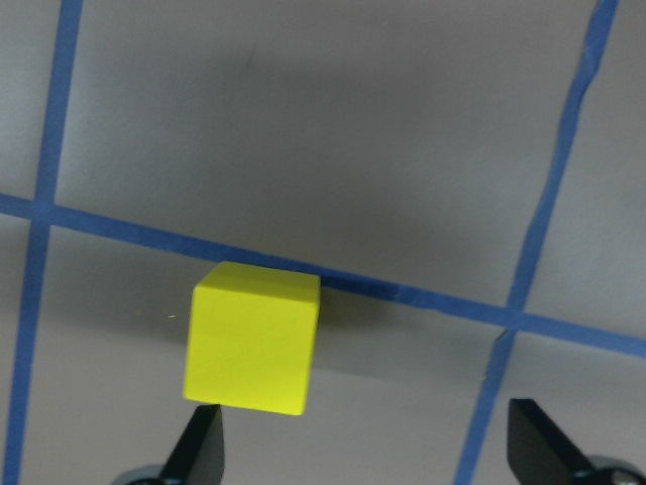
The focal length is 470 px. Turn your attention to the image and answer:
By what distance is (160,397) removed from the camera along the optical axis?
246 millimetres

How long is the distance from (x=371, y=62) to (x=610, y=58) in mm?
113

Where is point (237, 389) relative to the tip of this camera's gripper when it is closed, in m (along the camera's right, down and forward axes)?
(-0.048, 0.002, 0.031)

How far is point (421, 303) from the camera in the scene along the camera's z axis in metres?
0.238

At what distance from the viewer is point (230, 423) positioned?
24.9cm

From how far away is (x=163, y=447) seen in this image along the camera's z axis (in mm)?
251

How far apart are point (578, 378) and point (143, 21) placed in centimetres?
27.9

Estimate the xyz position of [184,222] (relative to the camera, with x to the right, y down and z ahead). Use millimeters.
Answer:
(-70, -11, 232)

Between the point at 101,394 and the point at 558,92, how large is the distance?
275 millimetres

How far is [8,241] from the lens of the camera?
0.234 m

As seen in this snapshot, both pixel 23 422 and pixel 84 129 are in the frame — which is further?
pixel 23 422

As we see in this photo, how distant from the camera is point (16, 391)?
0.245 meters

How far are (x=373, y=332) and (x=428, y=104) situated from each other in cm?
11.6

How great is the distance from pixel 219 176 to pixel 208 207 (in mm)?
16

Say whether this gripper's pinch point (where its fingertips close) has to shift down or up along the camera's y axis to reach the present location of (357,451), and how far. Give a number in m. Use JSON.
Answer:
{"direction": "down", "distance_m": 0.053}

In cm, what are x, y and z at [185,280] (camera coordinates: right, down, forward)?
(-7.1, 1.8, 23.7)

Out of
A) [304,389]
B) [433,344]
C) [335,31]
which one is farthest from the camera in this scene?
[433,344]

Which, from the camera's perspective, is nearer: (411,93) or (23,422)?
(411,93)

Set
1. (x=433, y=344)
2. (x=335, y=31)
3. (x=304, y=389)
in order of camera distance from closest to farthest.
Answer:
(x=304, y=389) < (x=335, y=31) < (x=433, y=344)

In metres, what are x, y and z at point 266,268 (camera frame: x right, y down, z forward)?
(-0.029, 0.012, 0.233)

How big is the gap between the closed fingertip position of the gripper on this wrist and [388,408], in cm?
9.4

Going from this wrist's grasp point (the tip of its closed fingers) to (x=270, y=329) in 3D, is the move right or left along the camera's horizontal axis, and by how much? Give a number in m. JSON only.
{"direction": "left", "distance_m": 0.035}

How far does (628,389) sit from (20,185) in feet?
1.071

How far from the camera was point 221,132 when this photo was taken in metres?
0.226

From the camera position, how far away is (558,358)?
242mm

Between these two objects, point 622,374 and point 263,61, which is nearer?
point 263,61

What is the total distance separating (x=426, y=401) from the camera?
24.6cm
